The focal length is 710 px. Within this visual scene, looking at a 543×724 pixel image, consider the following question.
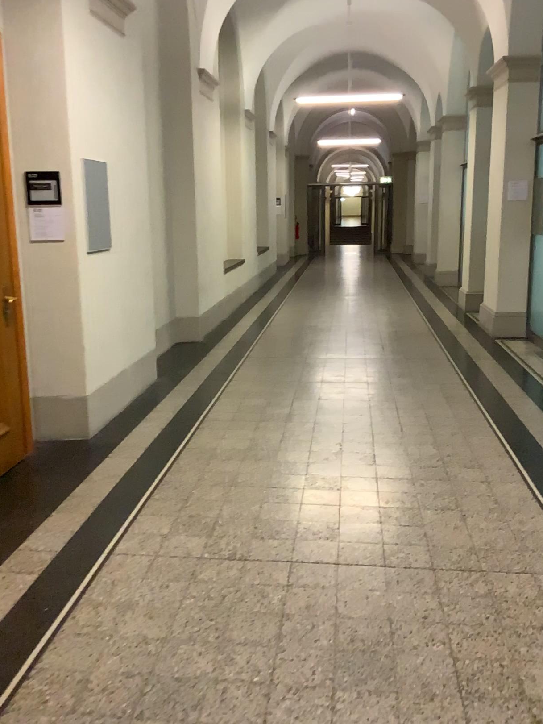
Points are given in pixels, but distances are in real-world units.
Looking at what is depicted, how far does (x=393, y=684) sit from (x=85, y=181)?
11.9 ft

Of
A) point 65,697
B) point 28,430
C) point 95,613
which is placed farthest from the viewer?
point 28,430

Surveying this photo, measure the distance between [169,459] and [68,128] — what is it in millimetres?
2132

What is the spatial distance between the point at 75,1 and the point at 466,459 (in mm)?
3713

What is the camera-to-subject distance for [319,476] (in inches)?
159

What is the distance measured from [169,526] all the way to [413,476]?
1.42 metres

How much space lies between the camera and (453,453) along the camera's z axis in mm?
4402

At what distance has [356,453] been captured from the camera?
440cm

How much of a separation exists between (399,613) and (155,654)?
0.91 meters

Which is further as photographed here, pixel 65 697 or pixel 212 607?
pixel 212 607

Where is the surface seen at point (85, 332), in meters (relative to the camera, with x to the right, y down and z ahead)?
(-1.24, -0.20, 4.78)

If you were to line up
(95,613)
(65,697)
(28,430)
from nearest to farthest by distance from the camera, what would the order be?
(65,697), (95,613), (28,430)

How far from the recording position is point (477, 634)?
8.51 ft

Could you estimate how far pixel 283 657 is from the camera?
2.48m

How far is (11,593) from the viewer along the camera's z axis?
2.90 m

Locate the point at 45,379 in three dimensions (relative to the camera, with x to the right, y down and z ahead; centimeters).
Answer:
(-146, 11, 462)

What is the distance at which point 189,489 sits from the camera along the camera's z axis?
12.7 feet

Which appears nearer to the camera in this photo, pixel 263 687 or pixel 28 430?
pixel 263 687

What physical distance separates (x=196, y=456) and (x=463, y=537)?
5.62 feet

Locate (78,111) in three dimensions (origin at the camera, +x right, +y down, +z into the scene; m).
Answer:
(-1.25, -1.62, 4.58)

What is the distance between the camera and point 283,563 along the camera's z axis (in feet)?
10.2

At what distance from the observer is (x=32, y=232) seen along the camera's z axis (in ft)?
14.4
